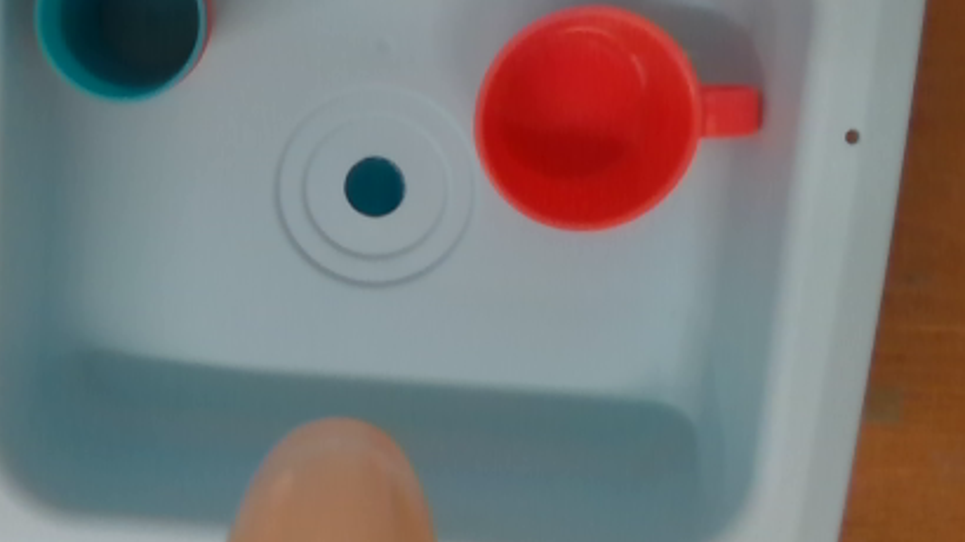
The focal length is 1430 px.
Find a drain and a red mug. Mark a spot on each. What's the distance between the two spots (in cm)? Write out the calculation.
Drain: at (377, 168), depth ≈ 42.4 cm
Red mug: at (596, 109), depth ≈ 41.2 cm
Gap in the image plane ≈ 6.4 cm
Depth gap = 42.4 − 41.2 = 1.2 cm
Straight-line distance = √(gap in the image plane² + depth gap²) = √(6.4² + 1.2²) = 6.5 cm
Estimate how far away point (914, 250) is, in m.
0.465
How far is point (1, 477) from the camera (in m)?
0.383
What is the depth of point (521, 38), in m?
0.374
